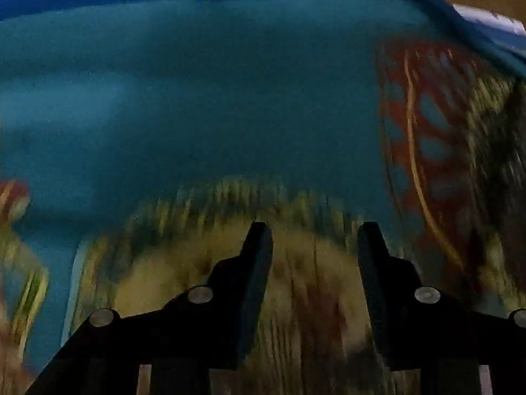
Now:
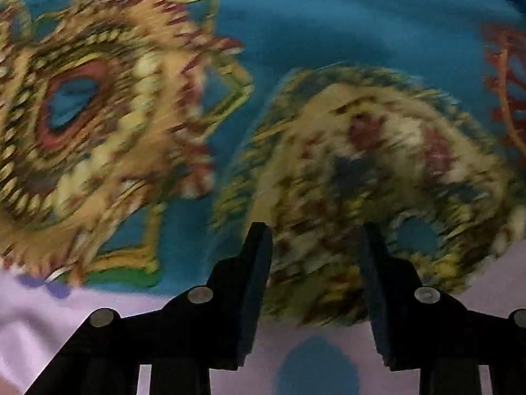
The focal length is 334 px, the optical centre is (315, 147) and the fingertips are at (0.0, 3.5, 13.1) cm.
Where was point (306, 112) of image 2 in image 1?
[120, 300]
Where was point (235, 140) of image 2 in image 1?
[51, 355]
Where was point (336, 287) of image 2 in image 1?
out of view
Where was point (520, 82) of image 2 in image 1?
[436, 131]
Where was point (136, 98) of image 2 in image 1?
out of view
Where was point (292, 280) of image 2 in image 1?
out of view
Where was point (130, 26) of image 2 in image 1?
out of view
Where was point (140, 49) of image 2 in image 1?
out of view
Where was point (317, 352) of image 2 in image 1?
out of view
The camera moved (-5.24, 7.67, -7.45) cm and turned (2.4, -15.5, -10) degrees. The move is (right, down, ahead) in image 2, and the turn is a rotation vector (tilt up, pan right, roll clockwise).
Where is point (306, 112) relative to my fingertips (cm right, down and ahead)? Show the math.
In image 1: (120, 300)
Lens distortion: too large to triangulate
Depth ≈ 20.1 cm
Right of the camera = (x − centre x) × depth / focal length = (306 − 315) × 20.1 / 334 = -0.5 cm
Down from the camera = (y − centre y) × depth / focal length = (112 − 147) × 20.1 / 334 = -2.1 cm
From the fingertips = (right, down, depth) − fingertips = (-0.5, -2.1, 20.1) − (0.0, 3.5, 13.1) = (-0.5, -5.6, 7.0) cm
Between the fingers? no
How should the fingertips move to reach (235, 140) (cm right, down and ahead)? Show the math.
In image 1: (51, 355)
Lens distortion: too large to triangulate
Depth ≈ 18.4 cm
Right of the camera = (x − centre x) × depth / focal length = (235 − 315) × 18.4 / 334 = -4.4 cm
Down from the camera = (y − centre y) × depth / focal length = (140 − 147) × 18.4 / 334 = -0.4 cm
From the fingertips = (right, down, depth) − fingertips = (-4.4, -0.4, 18.4) − (0.0, 3.5, 13.1) = (-4.4, -3.9, 5.3) cm
Between the fingers? no
